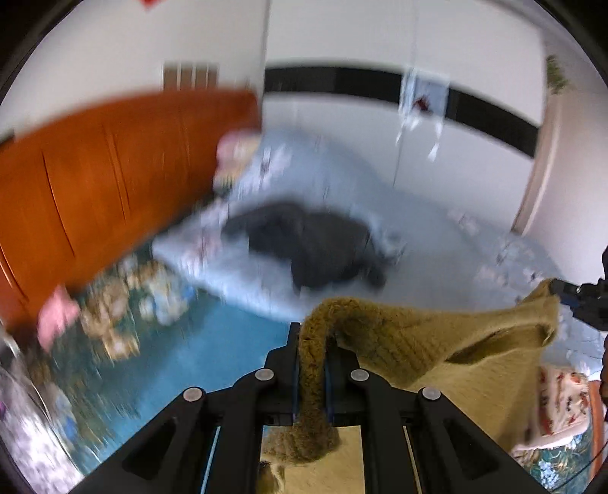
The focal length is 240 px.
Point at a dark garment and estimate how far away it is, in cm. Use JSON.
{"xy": [328, 247], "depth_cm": 62.4}
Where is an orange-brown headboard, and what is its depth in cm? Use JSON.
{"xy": [113, 174], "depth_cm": 56.8}
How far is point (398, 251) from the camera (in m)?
0.71
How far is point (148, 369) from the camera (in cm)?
42.3
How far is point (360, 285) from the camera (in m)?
0.64
